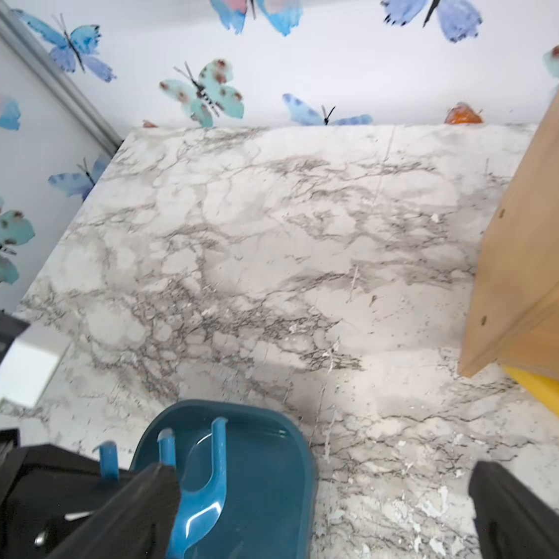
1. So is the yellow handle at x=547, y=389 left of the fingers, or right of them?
Relative to the end effector, the yellow handle at x=547, y=389 falls on the right.
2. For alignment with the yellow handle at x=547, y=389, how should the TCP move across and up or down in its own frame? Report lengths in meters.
Aligning the claw with the yellow handle at x=547, y=389 in gripper coordinates takes 0.184 m right and 0.092 m down.
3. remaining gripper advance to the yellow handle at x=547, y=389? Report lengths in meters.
Ignoring sideways offset, the yellow handle at x=547, y=389 is ahead of the fingertips along the gripper's pointing direction by 0.144 m.
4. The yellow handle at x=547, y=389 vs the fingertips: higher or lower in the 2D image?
In the 2D image, the yellow handle at x=547, y=389 appears higher than the fingertips.
